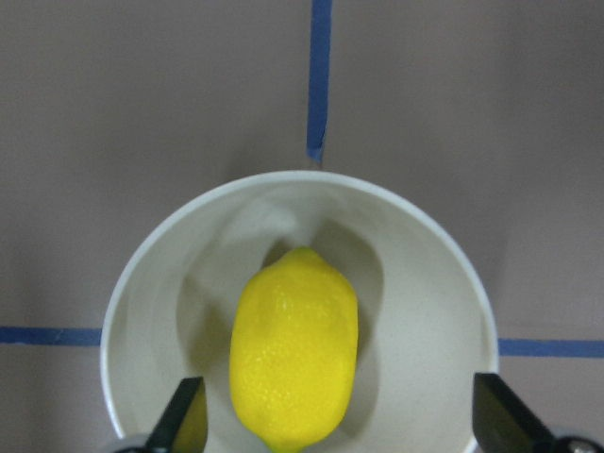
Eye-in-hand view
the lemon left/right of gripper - left
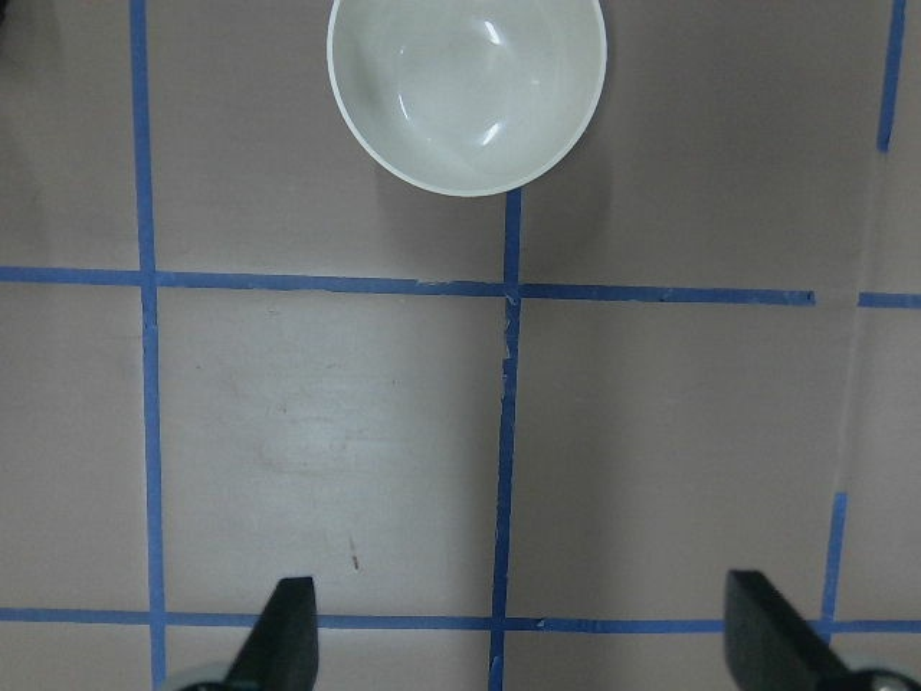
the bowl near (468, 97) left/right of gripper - left
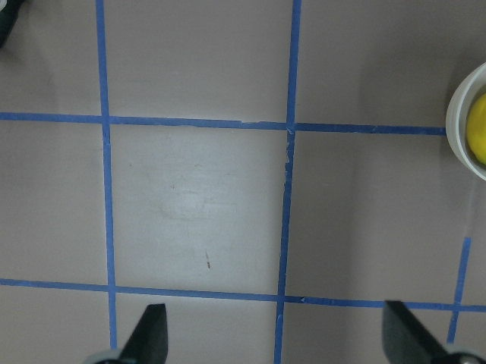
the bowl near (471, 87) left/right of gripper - right
